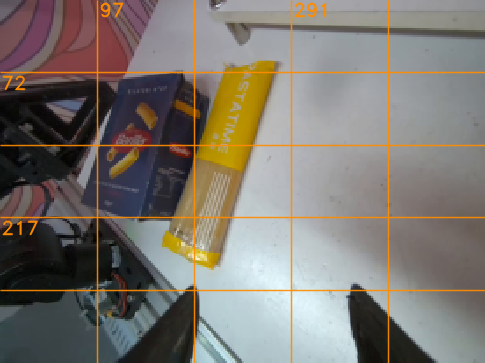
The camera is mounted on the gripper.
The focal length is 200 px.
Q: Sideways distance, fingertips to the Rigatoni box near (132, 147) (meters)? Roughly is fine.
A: Left 0.19 metres.
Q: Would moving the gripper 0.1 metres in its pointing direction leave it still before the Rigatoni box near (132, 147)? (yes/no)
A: Yes.
